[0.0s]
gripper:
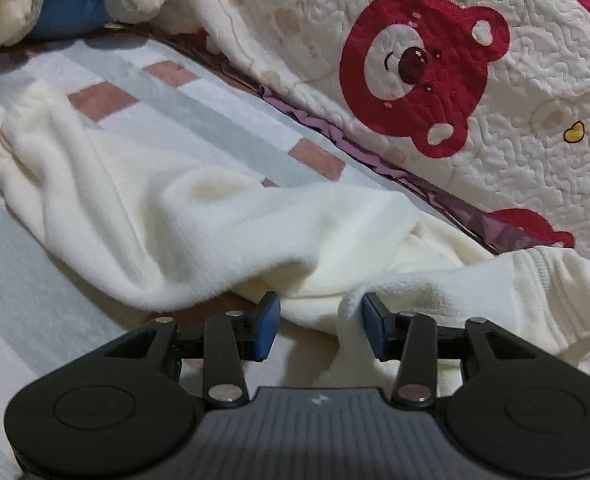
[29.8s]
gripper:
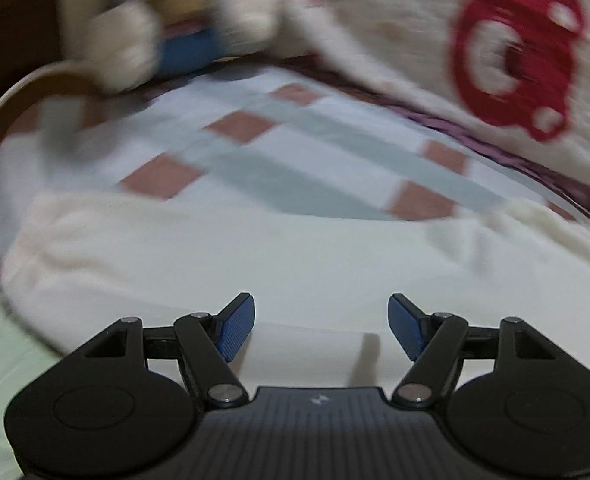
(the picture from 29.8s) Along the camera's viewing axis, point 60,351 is 171 millimetres out.
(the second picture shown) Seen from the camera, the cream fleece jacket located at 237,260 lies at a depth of 245 millimetres.
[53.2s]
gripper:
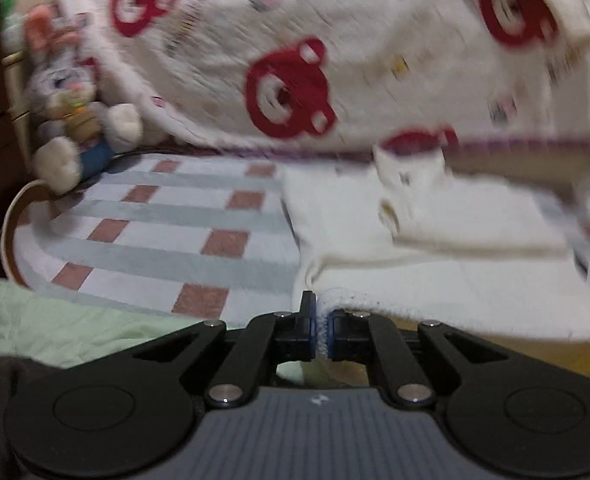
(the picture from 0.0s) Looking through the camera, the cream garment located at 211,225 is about 155 millimetres away.
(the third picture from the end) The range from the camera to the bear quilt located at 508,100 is 348 millimetres.
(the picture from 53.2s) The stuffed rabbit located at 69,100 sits 570 millimetres from the camera.
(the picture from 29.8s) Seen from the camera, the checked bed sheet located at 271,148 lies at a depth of 353 millimetres.
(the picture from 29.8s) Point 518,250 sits 287 millimetres from the camera.
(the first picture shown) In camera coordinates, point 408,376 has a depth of 67 millimetres.
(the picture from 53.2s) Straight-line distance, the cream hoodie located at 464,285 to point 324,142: 483 millimetres.
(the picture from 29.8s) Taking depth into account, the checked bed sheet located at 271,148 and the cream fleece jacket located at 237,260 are 161 millimetres apart.
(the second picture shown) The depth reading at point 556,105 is 326 millimetres.
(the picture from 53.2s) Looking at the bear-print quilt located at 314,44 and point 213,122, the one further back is point 213,122.
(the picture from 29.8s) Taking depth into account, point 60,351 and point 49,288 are 57 millimetres apart.
